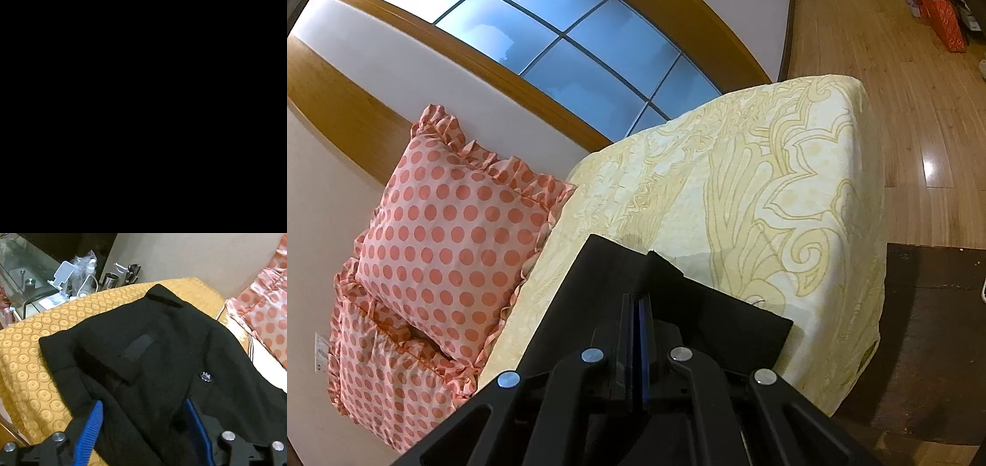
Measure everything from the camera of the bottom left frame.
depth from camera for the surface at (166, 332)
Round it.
19 centimetres
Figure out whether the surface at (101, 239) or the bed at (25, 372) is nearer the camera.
the bed at (25, 372)
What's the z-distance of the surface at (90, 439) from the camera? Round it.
8 centimetres
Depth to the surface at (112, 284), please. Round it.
66 centimetres
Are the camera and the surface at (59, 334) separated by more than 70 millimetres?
yes
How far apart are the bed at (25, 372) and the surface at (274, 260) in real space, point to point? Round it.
66 centimetres
